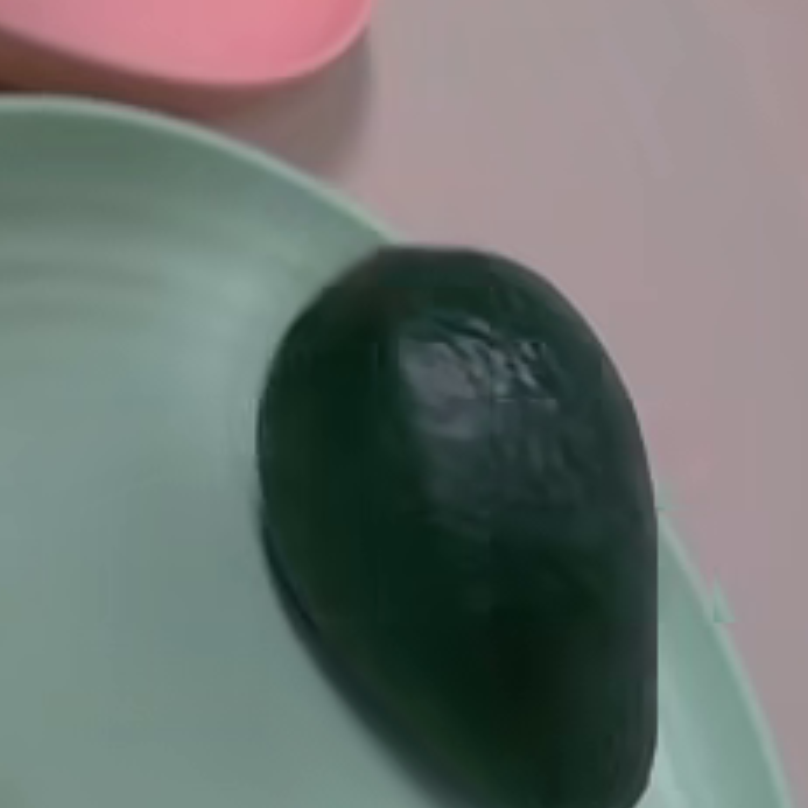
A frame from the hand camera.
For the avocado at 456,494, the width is 2.1 inches.
